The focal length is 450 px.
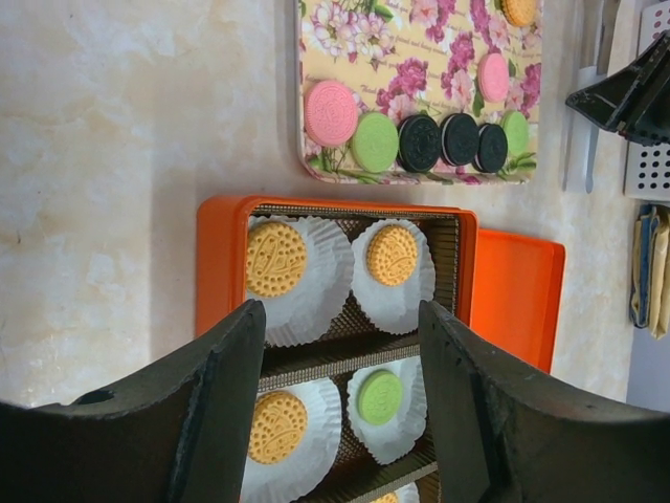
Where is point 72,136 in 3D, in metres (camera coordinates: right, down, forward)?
(-0.134, -0.058, 0.230)

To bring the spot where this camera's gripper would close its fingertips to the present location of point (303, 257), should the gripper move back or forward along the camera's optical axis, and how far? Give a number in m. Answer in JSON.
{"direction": "forward", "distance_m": 0.155}

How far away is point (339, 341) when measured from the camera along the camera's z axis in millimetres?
328

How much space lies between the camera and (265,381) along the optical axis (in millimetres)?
261

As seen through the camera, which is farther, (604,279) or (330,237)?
(604,279)

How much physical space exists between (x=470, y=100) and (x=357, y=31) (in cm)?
14.0

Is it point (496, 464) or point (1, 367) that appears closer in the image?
point (496, 464)

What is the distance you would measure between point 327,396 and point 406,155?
19.5 centimetres

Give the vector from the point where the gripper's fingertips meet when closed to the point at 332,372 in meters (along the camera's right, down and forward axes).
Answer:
(-0.004, 0.059, 0.143)

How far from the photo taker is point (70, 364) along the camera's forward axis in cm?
24.0

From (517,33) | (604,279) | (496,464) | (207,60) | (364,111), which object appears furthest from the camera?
(604,279)

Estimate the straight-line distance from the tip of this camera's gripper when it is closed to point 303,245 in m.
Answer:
0.156

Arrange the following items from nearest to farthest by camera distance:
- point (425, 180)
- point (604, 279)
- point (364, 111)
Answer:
point (364, 111), point (425, 180), point (604, 279)

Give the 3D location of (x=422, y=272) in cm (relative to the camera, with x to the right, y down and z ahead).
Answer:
(7.4, 1.8, 38.2)

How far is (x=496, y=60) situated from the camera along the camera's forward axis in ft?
1.381

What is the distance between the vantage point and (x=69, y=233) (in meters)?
0.234

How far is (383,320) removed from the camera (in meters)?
0.359

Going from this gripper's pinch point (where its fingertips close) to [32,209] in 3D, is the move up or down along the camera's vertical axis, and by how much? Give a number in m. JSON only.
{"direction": "up", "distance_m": 0.040}

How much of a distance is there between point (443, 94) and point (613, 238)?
0.433 metres

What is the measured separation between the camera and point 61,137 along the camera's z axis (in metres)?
0.227

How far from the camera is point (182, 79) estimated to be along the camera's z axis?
0.855ft

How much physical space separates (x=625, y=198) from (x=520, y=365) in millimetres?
710

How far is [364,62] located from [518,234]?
262 mm

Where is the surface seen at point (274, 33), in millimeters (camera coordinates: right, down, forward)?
(-39, -142, 293)

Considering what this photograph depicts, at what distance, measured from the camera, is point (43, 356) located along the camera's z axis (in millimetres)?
233

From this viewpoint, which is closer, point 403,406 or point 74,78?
point 74,78

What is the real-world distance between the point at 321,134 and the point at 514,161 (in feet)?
0.840
